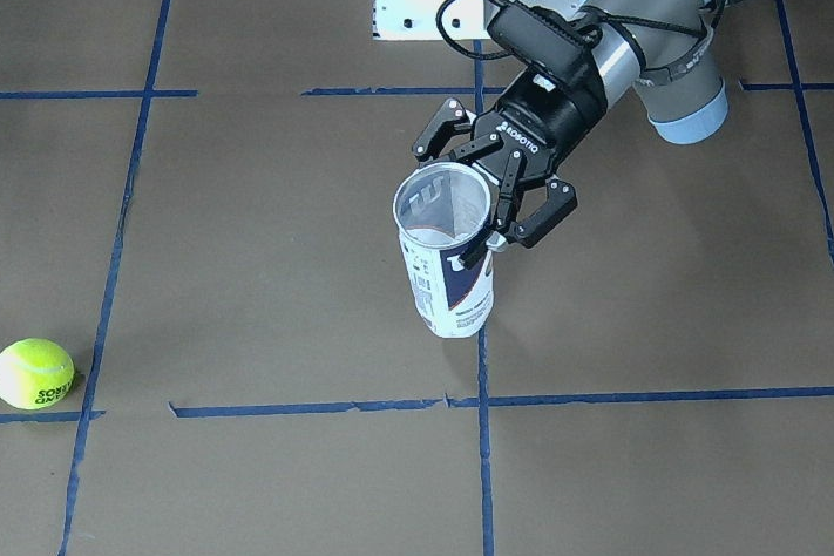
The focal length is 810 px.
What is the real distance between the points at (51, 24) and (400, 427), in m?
0.70
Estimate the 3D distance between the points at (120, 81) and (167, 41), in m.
0.08
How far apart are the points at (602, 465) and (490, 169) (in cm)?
32.8
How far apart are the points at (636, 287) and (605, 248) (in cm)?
5.9
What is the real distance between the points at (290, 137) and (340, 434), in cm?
36.9
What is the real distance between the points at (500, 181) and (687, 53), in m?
0.20
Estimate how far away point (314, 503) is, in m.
0.78
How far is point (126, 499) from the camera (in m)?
0.78
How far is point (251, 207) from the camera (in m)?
0.92
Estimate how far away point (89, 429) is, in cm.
80.6
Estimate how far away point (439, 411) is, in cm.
82.7
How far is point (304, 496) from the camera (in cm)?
78.8
